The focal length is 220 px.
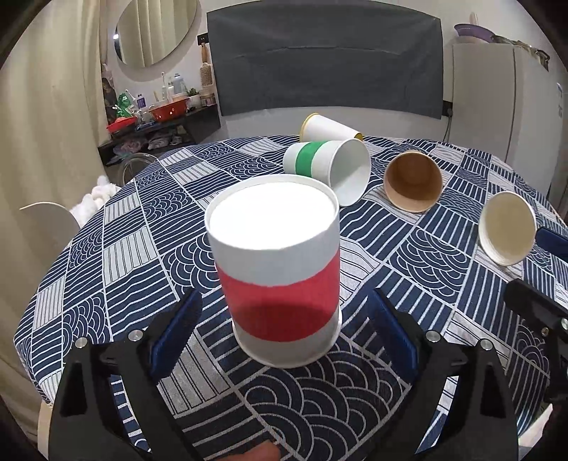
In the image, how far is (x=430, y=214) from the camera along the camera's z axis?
8.51 inches

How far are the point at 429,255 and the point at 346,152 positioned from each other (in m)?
0.147

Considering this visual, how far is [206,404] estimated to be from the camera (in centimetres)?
9.3

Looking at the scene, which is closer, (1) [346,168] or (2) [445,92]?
(1) [346,168]

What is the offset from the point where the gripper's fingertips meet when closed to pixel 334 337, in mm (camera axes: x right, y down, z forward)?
(31, 29, -12)

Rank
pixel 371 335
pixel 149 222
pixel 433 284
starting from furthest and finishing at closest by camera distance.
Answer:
1. pixel 149 222
2. pixel 433 284
3. pixel 371 335

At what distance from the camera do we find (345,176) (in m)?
0.259

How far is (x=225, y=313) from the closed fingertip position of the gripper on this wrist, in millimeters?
49

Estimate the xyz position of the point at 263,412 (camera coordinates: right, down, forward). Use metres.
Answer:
(-0.011, 0.100, 0.090)

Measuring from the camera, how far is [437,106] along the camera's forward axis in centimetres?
78.2

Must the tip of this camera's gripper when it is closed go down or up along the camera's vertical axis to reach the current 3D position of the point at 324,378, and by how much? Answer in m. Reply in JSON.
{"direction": "down", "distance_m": 0.051}

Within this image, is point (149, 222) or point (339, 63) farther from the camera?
point (339, 63)

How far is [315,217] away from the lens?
2.99 inches

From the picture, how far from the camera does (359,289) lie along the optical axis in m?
0.151

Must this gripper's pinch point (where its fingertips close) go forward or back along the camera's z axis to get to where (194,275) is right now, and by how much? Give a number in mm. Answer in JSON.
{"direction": "forward", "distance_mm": 44}

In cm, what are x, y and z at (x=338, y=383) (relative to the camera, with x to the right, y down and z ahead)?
(3.2, 8.7, 10.1)

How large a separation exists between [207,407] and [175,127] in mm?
992

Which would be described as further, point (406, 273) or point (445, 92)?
point (445, 92)

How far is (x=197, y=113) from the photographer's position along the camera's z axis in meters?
0.787

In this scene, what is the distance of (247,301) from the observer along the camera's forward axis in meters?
0.081

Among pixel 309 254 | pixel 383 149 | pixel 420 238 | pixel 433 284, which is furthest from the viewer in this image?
pixel 383 149

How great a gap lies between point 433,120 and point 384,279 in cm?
116.3

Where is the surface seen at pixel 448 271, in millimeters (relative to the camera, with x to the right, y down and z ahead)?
(147, 35, 151)

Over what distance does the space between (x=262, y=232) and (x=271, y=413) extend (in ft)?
0.333

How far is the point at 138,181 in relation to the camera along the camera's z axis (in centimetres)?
37.7

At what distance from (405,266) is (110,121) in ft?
4.801

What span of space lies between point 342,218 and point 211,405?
0.200m
